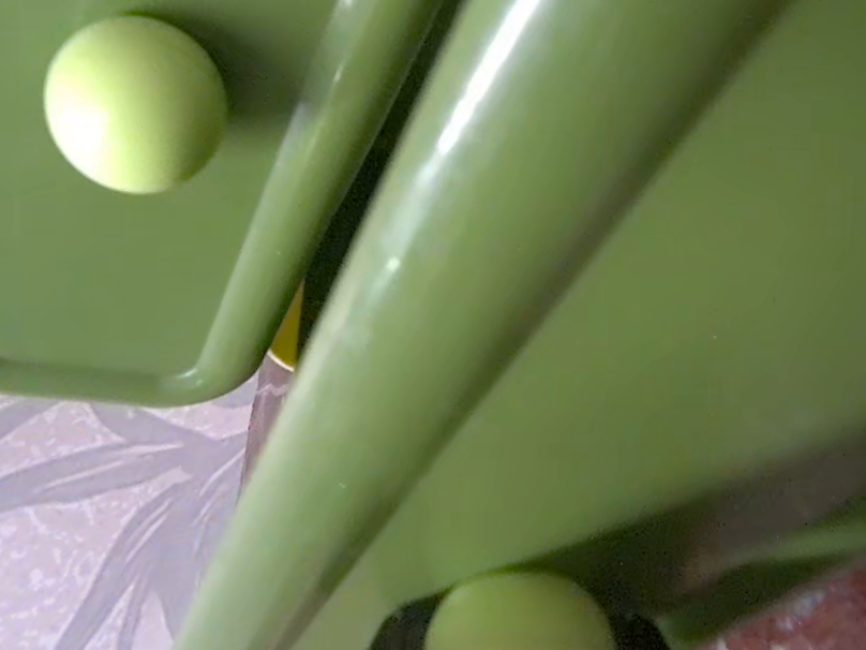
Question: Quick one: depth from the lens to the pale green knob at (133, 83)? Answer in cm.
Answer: 10.1 centimeters

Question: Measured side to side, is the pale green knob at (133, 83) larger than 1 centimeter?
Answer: yes

